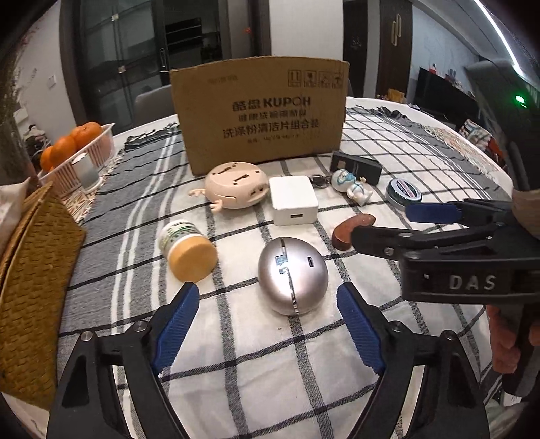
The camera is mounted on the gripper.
I'm wondering whether the white charger cube at <295, 203> is less wide than 0.11 m. Format: JSON
Answer:
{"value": true}
Which one is closer up, the yellow lid at <192, 258> or the white charger cube at <295, 203>? Format: JSON
Answer:
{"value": "yellow lid"}
